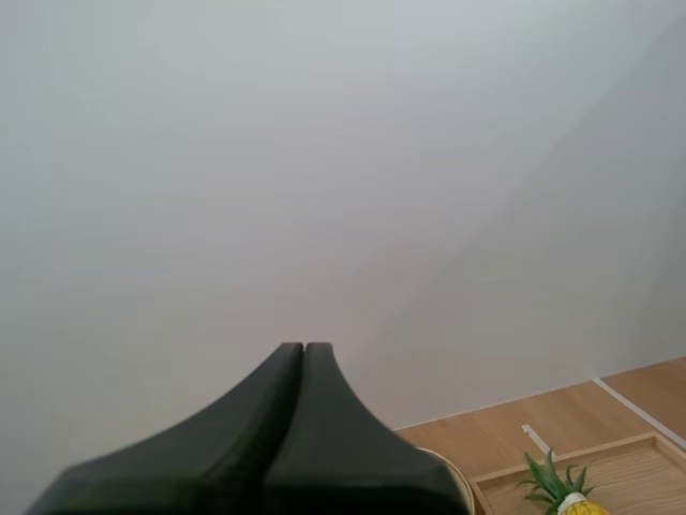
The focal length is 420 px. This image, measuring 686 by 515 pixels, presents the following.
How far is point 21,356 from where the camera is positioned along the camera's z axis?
1.755 ft

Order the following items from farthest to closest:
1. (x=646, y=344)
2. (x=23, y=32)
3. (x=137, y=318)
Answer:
(x=646, y=344), (x=137, y=318), (x=23, y=32)

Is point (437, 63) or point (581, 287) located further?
point (581, 287)

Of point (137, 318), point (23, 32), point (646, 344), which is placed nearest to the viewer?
point (23, 32)

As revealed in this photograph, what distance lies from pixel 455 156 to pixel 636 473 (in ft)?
1.48

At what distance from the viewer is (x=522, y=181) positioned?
1.918 ft

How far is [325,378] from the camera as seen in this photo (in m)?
0.10

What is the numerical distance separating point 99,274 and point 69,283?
3.9 centimetres

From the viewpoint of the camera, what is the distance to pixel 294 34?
0.48 m

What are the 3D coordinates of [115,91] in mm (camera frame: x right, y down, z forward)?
(-268, -186, 470)

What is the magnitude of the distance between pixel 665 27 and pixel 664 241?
308 mm

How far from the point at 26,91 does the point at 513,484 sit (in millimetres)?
732

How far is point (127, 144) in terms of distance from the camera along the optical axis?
0.49 metres

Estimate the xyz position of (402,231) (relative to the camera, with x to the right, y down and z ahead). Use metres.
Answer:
(0.072, -0.032, 0.574)

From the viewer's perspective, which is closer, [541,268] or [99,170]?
[99,170]

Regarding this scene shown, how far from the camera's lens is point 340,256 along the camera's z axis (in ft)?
1.87

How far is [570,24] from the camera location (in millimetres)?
533

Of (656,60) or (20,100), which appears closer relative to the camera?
(20,100)

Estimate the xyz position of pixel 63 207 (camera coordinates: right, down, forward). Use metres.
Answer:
(-0.344, -0.057, 0.496)

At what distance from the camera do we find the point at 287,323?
0.58m

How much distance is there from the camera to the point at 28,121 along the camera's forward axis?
46.5cm

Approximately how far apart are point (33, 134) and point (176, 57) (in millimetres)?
185

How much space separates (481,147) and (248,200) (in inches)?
12.51
